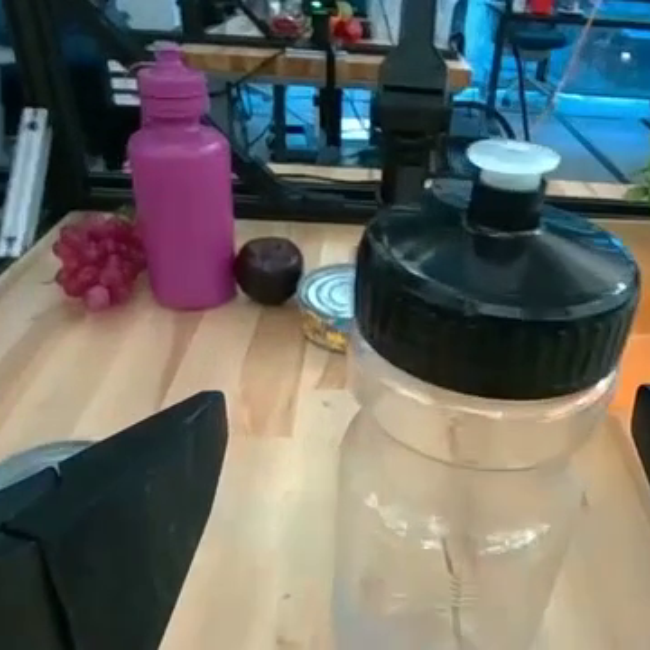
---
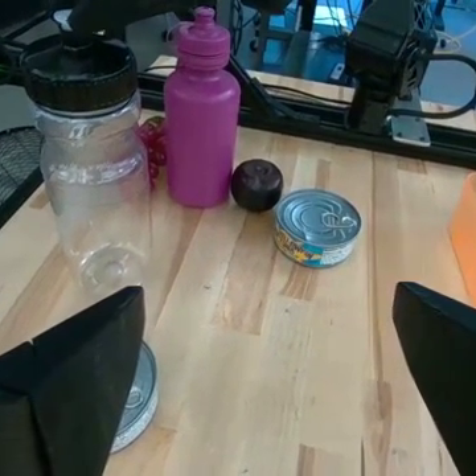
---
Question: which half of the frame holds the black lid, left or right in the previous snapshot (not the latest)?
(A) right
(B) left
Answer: (A)

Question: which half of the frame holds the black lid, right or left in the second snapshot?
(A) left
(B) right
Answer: (A)

